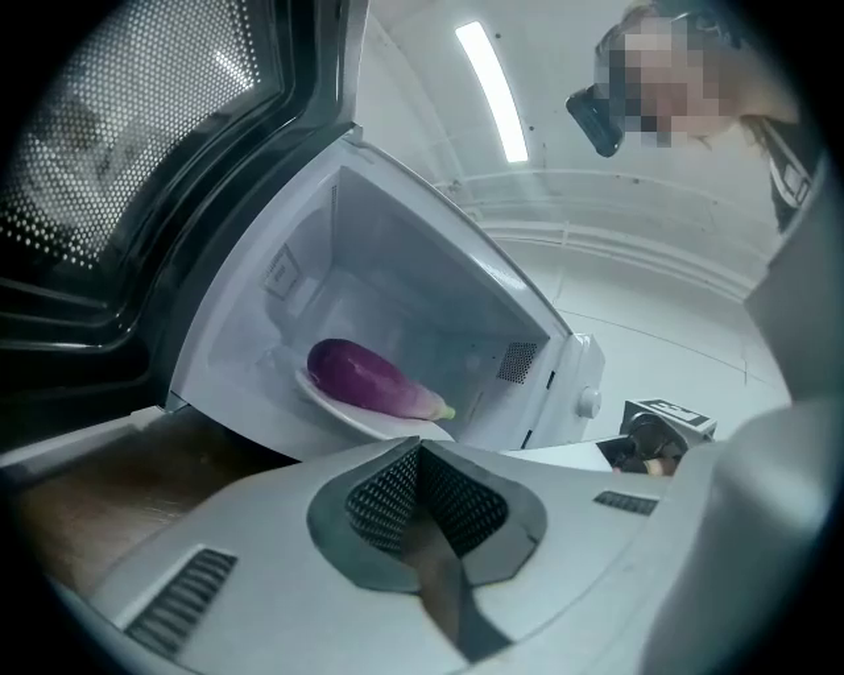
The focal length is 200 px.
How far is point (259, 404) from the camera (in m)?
0.109
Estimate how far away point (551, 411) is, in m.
0.208
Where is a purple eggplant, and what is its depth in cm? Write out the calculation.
Position in the image: (344, 369)
Edge pixels: (369, 409), (392, 364)
Span in the image = √((392 − 369)² + (409 − 364)²) = 51 px
True span ≈ 3.7 cm
Distance from the camera = focal length × true span ÷ span in the image = 200 × 3.7 ÷ 51 = 14.5 cm
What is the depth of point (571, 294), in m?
1.872
